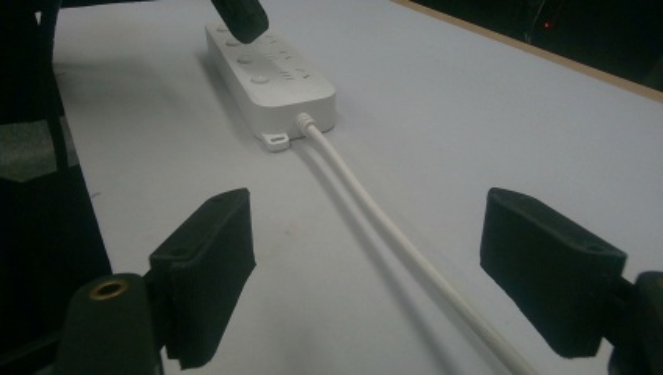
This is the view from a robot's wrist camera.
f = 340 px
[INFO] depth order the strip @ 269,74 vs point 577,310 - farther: the strip @ 269,74
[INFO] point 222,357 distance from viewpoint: 5.7 in
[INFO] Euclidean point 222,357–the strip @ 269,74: 8.5 in
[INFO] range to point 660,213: 9.1 in
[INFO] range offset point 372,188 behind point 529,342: 2.9 in
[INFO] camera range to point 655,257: 7.9 in
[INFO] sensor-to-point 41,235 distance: 7.7 in
